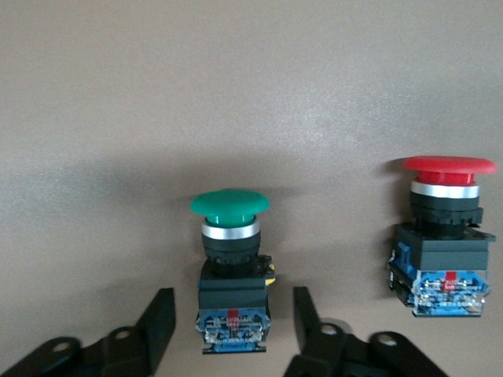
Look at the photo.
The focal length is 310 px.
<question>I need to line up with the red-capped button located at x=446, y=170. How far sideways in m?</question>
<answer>0.096 m right</answer>
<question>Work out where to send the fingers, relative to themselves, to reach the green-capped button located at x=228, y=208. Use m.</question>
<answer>0.001 m left, 0.054 m up, 0.019 m back</answer>
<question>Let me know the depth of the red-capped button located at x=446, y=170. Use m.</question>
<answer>0.134 m</answer>
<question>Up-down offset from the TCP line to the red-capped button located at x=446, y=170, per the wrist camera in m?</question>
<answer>0.071 m up</answer>
